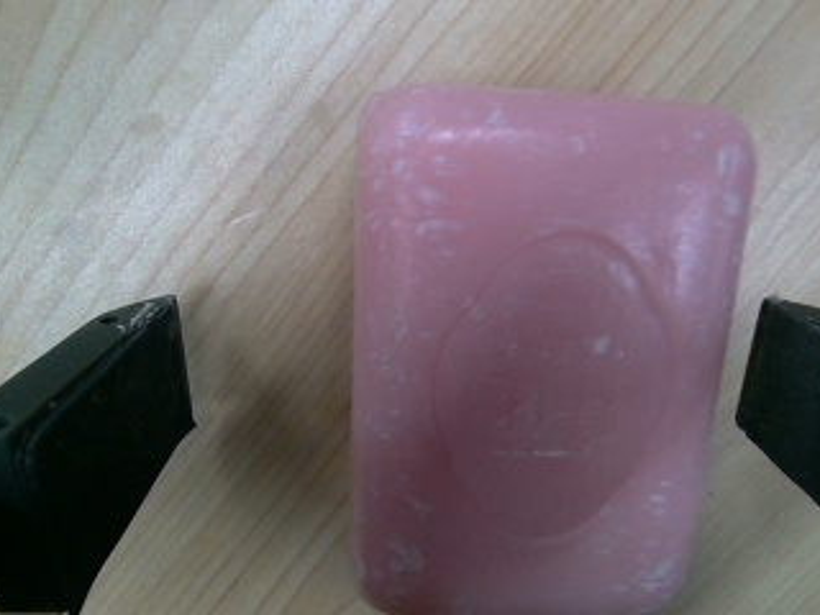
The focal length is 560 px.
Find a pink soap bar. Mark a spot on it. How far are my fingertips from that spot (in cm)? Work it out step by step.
Where the fingertips would meet: at (454, 317), depth ≈ 11.2 cm
Pink soap bar: at (554, 203), depth ≈ 6.5 cm
Forward = object depth - fingertip depth = 6.5 - 11.2 = -4.7 cm
Right of the fingertips ≈ 0.8 cm
Down from the fingertips ≈ -1.4 cm
Distance = sqrt(forward^2 + right^2 + down^2) = sqrt((-4.7)^2 + 0.8^2 + (-1.4)^2) = 5.0 cm
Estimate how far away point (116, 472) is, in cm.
6.7
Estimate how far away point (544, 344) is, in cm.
7.0
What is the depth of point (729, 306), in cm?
7.3
